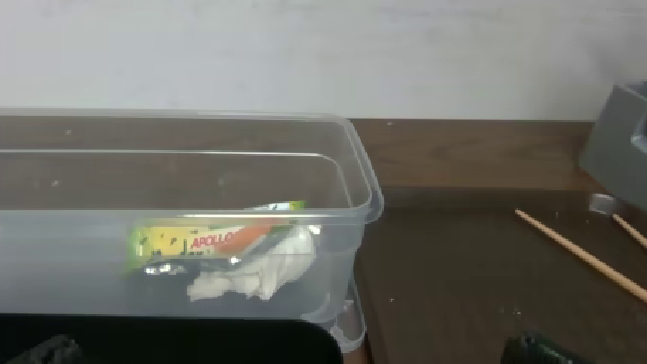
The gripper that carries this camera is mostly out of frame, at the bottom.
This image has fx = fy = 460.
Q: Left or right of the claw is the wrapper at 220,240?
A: Left.
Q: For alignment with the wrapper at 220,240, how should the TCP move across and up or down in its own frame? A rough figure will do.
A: Left 40 mm and down 63 mm.
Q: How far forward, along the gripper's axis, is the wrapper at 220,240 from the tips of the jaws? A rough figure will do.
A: About 148 mm.
